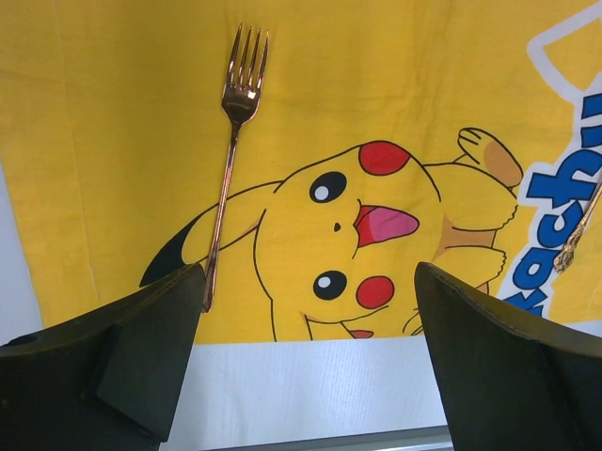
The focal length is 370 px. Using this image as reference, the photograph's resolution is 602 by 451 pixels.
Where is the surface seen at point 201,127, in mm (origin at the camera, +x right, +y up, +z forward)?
(-68, 65, 241)

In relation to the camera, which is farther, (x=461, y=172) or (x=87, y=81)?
(x=461, y=172)

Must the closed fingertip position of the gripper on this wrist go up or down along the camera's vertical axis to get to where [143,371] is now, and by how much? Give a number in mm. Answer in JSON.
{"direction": "down", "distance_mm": 20}

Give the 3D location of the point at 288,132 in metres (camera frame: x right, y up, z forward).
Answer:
(-0.012, 0.064, 0.253)

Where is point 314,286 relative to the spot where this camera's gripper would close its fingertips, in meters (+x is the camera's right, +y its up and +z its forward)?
(0.006, -0.031, 0.160)

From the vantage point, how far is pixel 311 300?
0.315 m

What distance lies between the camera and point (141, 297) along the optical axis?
107mm

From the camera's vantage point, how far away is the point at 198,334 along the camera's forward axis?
0.310 metres

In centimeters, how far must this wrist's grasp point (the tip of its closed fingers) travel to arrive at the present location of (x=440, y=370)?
6.0

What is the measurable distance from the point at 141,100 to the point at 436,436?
46.5 centimetres

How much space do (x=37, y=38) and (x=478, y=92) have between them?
11.14 inches

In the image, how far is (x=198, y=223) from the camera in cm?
26.8

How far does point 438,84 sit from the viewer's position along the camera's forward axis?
256 millimetres

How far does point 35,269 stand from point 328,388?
0.274 m

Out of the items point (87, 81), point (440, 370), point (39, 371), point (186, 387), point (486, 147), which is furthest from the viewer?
point (186, 387)

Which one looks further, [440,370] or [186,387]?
[186,387]

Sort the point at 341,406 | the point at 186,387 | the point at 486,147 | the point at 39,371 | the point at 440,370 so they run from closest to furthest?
the point at 39,371 < the point at 440,370 < the point at 486,147 < the point at 186,387 < the point at 341,406

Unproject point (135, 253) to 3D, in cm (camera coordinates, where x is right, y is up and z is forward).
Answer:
(-12.5, -2.0, 26.9)

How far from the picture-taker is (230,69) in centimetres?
22.9

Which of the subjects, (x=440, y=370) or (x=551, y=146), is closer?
(x=440, y=370)

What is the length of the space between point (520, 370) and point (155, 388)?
9.3cm

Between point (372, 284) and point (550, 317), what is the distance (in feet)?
0.682

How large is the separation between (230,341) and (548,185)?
0.303 meters

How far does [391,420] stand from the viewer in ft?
1.327

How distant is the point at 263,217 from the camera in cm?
27.6

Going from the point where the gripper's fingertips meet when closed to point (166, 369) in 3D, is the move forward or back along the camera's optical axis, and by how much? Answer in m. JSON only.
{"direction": "back", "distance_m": 0.038}

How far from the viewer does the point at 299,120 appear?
0.250m
